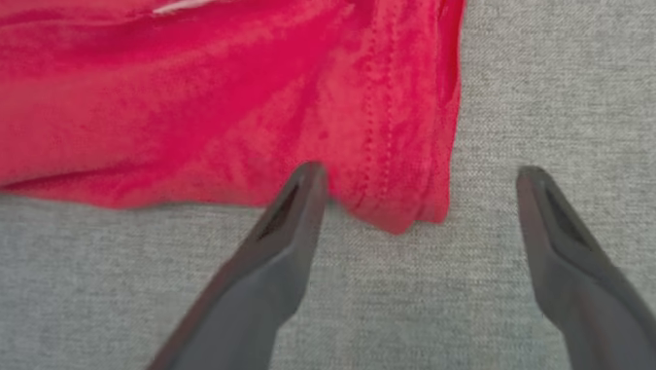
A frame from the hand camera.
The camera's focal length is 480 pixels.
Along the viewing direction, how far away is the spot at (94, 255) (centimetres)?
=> ~16.1 centimetres
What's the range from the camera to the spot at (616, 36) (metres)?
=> ~0.132 metres
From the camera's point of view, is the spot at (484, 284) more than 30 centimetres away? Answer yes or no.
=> no
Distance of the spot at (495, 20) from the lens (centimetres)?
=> ~14.0 centimetres
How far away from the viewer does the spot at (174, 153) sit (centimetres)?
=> ~14.8 centimetres
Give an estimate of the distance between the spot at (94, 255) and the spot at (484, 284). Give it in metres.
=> ~0.118 metres
